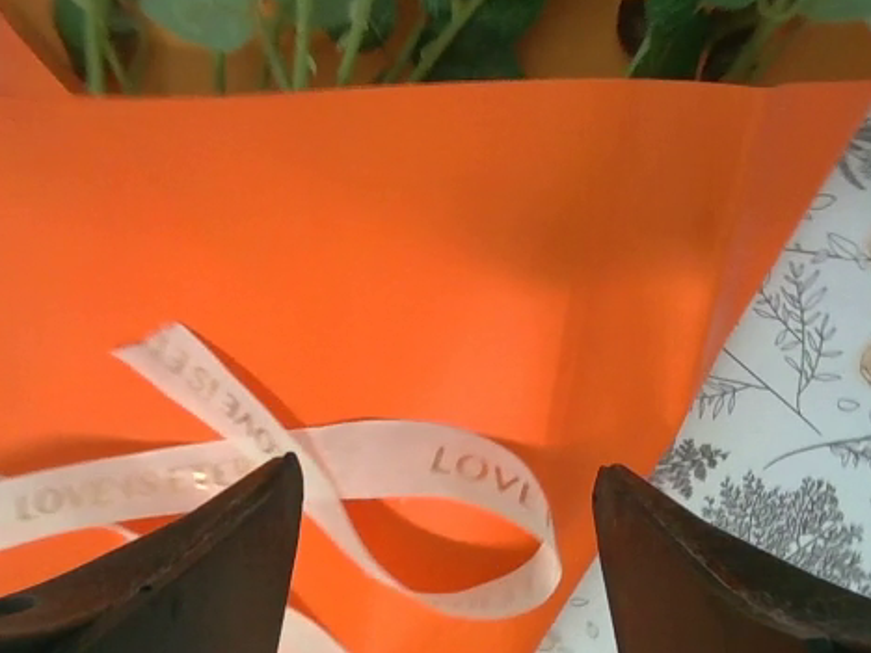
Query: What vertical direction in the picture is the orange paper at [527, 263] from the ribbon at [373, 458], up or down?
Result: Up.
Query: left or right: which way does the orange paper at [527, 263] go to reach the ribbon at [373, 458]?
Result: Left.
